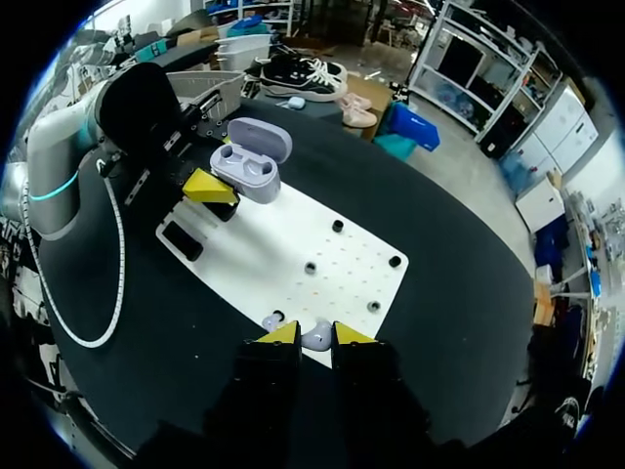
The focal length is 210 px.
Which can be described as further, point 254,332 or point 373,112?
point 373,112

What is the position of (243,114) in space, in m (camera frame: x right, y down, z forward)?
(-0.145, -0.259, 0.331)

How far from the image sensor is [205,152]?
0.28 metres

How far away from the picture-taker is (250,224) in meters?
0.23

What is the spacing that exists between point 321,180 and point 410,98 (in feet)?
9.43

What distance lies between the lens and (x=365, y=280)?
0.737 ft

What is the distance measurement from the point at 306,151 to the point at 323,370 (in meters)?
0.30

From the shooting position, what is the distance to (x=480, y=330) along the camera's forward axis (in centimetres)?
22.2

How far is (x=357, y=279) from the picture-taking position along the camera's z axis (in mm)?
224

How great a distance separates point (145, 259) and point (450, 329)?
423 mm

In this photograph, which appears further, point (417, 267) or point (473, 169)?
point (473, 169)

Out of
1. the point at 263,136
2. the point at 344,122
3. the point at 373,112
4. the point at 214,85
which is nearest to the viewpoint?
the point at 263,136

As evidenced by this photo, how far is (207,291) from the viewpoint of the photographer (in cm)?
20.6

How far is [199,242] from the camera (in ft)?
0.71

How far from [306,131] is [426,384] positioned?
0.43 metres

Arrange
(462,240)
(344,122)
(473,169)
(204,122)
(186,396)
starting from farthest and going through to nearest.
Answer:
(473,169) > (344,122) > (462,240) > (186,396) > (204,122)

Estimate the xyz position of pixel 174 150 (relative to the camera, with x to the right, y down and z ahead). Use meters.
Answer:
(-0.130, -0.086, 0.141)

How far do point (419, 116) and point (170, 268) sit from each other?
1.46m

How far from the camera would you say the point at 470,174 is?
62.17 inches

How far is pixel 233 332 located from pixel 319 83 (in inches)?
27.55

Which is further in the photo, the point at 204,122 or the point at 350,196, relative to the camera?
the point at 350,196

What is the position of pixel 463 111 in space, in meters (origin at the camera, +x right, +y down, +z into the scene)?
(1.978, -1.803, 1.808)

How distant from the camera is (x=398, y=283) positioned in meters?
0.23
